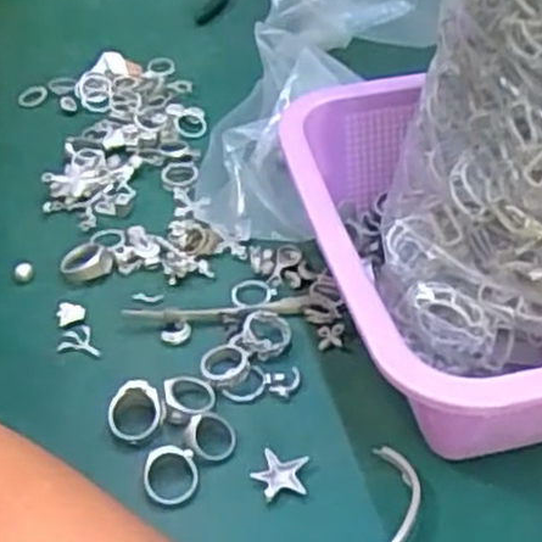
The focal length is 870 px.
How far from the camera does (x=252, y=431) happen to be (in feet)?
1.305

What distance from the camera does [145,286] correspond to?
1.539 feet

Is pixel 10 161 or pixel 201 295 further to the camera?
pixel 10 161

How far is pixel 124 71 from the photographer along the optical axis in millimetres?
631

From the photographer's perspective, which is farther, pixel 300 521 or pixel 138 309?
pixel 138 309

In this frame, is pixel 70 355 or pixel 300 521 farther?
pixel 70 355

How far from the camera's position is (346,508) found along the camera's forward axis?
1.207ft

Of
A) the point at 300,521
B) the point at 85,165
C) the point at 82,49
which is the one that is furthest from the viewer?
the point at 82,49

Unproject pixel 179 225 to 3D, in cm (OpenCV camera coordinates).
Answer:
(-5.3, -2.6, 50.0)

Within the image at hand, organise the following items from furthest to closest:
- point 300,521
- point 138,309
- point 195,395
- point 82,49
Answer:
1. point 82,49
2. point 138,309
3. point 195,395
4. point 300,521

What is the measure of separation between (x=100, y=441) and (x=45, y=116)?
0.292 metres

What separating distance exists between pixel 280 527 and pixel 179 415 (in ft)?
0.231

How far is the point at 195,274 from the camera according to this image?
18.67 inches

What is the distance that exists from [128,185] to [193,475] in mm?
213

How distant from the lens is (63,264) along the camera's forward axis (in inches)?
18.70

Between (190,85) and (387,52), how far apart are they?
0.147m

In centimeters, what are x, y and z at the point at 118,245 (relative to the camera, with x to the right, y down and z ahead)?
(-8.5, -1.4, 48.6)

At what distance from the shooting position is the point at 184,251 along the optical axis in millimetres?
483

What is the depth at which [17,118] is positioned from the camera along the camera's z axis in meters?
0.602

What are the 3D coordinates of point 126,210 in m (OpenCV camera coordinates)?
(-0.086, -0.036, 0.516)

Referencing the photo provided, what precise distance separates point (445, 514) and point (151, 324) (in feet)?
0.563

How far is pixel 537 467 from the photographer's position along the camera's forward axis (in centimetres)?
38.5

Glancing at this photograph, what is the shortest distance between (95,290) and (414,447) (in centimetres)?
18.9
